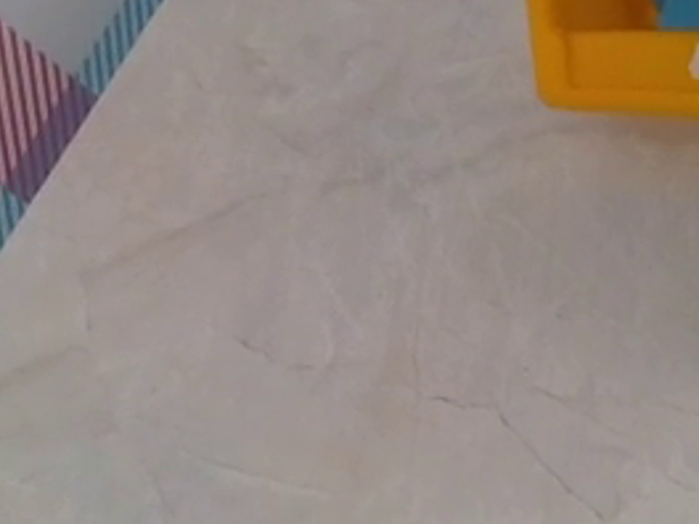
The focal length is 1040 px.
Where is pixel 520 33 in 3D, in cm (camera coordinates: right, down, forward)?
(7.4, -9.8, 45.3)

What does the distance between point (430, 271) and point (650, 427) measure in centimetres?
11.9

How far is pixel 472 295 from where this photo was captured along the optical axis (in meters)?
0.400

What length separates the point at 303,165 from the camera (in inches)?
19.55

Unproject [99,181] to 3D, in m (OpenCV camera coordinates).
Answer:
(-0.142, -0.045, 0.593)

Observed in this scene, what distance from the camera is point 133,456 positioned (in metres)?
0.467

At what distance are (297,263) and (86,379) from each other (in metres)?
0.132

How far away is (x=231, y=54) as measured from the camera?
57.8 cm

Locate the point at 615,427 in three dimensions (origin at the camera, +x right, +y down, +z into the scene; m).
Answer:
(0.087, 0.055, 0.339)

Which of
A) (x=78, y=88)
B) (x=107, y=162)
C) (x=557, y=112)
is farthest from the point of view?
(x=78, y=88)

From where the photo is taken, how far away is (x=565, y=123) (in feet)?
1.361

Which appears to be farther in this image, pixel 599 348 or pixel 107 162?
pixel 107 162

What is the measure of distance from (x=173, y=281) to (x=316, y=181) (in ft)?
0.292

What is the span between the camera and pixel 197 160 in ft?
1.801

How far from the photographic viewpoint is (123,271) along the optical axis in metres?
0.540

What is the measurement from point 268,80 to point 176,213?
84 mm

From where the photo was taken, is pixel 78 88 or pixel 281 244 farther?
pixel 78 88

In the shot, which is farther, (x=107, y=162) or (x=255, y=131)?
(x=107, y=162)

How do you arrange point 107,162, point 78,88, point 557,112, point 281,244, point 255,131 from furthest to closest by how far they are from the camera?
point 78,88 > point 107,162 > point 255,131 > point 281,244 > point 557,112

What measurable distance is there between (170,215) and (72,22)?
0.729 feet

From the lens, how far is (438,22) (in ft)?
1.603

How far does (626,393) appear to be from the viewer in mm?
343

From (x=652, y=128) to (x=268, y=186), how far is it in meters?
0.190
